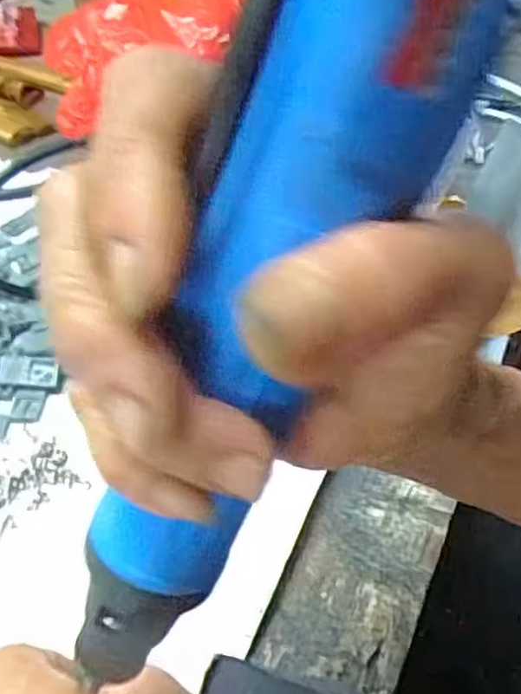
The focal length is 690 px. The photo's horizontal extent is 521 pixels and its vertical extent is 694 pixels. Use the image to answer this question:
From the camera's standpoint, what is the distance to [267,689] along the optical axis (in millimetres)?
224

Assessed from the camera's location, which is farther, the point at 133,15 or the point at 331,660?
the point at 133,15

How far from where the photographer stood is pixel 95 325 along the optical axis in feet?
0.360

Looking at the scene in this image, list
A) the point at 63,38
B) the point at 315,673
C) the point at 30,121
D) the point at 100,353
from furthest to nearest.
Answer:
the point at 63,38, the point at 30,121, the point at 315,673, the point at 100,353

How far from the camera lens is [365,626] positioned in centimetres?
25.1

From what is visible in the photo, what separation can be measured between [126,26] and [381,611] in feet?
1.664

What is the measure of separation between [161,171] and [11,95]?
55.1cm

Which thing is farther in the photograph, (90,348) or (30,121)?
(30,121)

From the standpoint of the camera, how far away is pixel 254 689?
0.223 metres

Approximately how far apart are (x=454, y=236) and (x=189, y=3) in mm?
552

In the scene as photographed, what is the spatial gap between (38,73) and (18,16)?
0.428ft

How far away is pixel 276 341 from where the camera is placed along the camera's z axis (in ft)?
0.308

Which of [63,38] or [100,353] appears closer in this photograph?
[100,353]

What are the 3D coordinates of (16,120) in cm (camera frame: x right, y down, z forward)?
(-19.2, -17.7, 55.4)

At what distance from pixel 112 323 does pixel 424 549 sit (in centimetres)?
20.5

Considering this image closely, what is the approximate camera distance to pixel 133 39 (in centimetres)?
56.4

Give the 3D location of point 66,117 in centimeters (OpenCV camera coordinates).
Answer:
(-15.2, -17.9, 55.1)

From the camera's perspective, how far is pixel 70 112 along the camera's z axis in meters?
0.556

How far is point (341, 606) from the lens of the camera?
0.844 ft

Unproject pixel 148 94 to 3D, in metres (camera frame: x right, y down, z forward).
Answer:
(-0.018, -0.040, 0.112)

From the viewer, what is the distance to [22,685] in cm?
17.4

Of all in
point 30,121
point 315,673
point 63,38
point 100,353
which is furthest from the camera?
point 63,38

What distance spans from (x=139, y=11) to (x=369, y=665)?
53.7 cm
